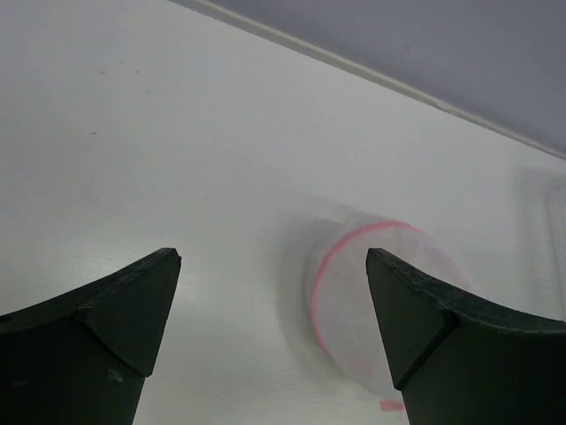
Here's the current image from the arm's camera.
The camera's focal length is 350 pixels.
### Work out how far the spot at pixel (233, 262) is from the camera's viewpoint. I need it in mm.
~381 millimeters

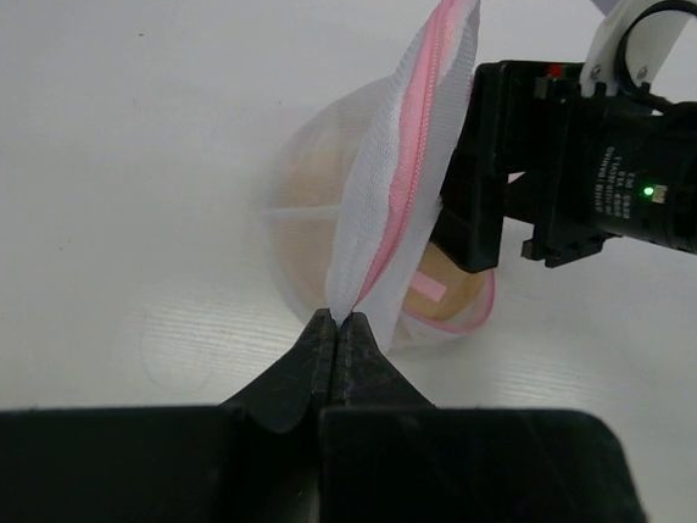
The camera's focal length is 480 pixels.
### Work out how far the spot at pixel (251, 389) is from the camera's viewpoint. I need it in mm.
~86 millimeters

